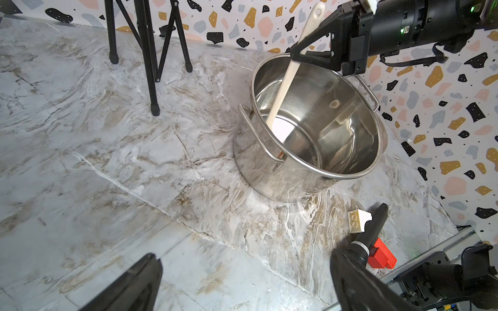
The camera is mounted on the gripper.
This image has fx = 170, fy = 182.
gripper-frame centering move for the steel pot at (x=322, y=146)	8.2 in to the right / 3.5 in down
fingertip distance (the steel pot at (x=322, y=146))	17.3 in
